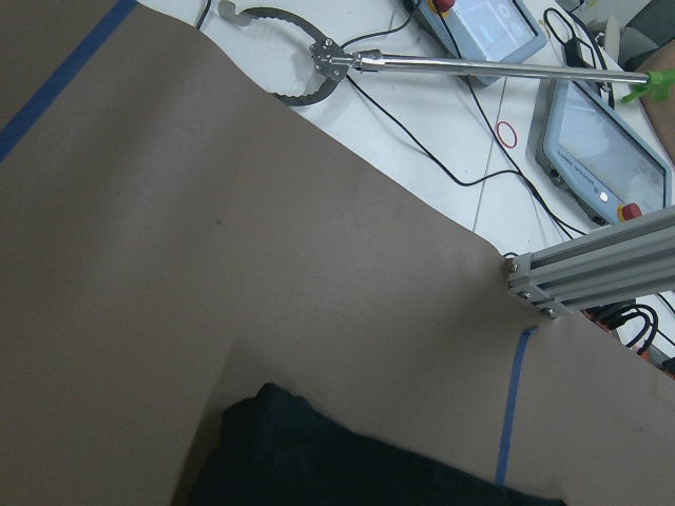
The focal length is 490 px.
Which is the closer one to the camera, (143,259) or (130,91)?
(143,259)

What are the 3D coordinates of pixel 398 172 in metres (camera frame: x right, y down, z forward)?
(0.070, -0.097, 0.568)

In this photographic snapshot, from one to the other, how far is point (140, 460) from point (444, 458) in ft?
0.69

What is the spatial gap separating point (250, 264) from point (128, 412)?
113 millimetres

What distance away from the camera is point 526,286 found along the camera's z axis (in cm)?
42.8

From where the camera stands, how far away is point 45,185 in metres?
0.27

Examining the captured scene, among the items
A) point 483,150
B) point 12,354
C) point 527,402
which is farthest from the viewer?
point 483,150

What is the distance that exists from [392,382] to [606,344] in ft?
0.91

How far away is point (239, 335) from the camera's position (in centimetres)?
30.2

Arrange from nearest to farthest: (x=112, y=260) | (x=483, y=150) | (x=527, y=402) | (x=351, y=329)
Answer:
(x=112, y=260) → (x=351, y=329) → (x=527, y=402) → (x=483, y=150)

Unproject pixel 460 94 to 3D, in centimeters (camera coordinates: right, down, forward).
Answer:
(16.8, -22.2, 67.4)

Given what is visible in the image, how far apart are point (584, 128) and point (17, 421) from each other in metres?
0.81

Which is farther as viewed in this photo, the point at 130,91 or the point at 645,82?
the point at 645,82

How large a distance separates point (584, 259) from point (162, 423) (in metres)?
0.32

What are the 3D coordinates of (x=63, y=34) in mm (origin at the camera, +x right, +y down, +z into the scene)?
(-168, -136, 300)

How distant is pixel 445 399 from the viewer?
371mm

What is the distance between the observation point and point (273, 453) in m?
0.28

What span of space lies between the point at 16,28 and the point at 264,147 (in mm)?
161

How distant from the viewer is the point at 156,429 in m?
0.26

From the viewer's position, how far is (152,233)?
0.962 feet

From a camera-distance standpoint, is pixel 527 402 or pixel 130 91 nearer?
pixel 130 91

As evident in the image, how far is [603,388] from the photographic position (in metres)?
0.48

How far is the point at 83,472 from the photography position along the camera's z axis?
0.792 feet
